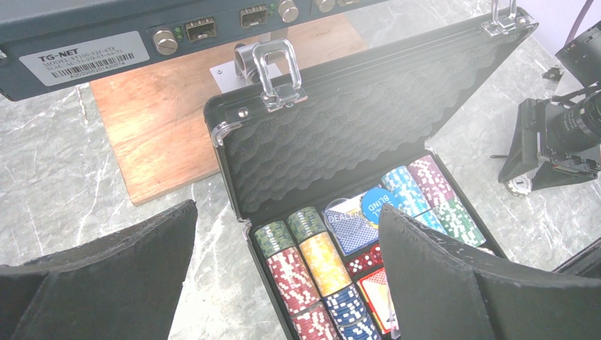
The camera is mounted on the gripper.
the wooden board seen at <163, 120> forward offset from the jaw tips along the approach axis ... 25.4 centimeters
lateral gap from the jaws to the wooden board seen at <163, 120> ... 19.4 centimeters to the left
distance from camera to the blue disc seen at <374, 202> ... 40.1 centimeters
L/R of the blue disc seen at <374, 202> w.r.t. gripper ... Right
